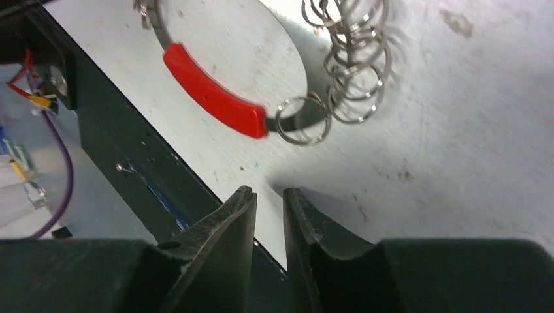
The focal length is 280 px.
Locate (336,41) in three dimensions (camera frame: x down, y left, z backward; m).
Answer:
(-0.043, -0.023, -0.107)

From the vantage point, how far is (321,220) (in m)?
0.094

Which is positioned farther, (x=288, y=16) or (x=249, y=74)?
(x=249, y=74)

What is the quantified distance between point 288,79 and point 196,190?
124mm

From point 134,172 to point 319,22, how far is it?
0.232 m

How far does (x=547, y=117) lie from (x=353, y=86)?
58 millimetres

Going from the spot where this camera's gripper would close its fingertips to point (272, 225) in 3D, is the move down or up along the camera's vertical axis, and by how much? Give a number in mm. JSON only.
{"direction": "down", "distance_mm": 24}

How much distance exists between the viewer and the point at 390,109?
104mm

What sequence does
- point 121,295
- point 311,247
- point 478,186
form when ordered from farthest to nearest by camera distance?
point 478,186 > point 311,247 > point 121,295

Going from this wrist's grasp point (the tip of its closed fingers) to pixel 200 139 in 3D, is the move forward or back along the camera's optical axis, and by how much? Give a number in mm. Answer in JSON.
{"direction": "forward", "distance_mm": 35}

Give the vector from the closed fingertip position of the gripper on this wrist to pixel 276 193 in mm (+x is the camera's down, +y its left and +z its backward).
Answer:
(3, -4, -10)

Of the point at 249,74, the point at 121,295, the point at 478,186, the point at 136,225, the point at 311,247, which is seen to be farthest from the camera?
the point at 136,225

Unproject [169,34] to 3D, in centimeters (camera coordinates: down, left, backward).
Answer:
(-7.1, 6.2, -16.5)

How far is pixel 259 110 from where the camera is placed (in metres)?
0.141

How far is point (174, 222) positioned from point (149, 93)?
117 millimetres

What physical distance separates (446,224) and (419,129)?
39mm

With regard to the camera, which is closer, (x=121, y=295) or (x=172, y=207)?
(x=121, y=295)

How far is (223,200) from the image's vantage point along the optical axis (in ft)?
0.639

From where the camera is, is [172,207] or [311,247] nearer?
[311,247]

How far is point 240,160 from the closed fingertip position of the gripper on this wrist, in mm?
30

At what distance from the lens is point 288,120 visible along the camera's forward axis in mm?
135

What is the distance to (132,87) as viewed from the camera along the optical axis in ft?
0.704

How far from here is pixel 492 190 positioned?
0.093 m

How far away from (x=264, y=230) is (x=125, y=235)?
0.903 feet

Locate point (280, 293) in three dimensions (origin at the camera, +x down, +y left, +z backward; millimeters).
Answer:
(95, -4, -195)

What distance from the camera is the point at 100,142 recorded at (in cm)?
29.7

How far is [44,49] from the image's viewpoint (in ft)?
0.907
